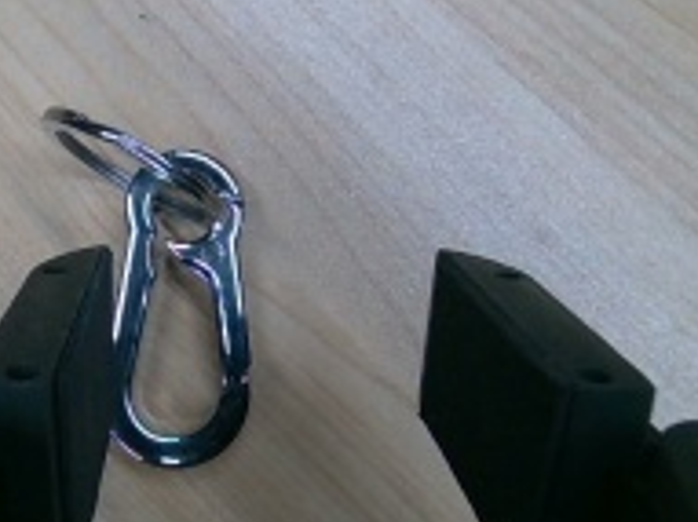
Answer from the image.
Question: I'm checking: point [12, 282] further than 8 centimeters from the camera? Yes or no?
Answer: Yes.

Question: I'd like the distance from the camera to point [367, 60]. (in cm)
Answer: 13.6

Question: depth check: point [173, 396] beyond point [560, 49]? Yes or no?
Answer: No.

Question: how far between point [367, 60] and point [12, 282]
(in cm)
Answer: 6.9

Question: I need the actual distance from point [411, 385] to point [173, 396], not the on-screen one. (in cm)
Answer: 3.8

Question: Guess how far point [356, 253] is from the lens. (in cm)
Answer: 13.1

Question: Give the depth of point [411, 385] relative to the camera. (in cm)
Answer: 12.9

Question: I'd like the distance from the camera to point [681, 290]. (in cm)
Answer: 13.9

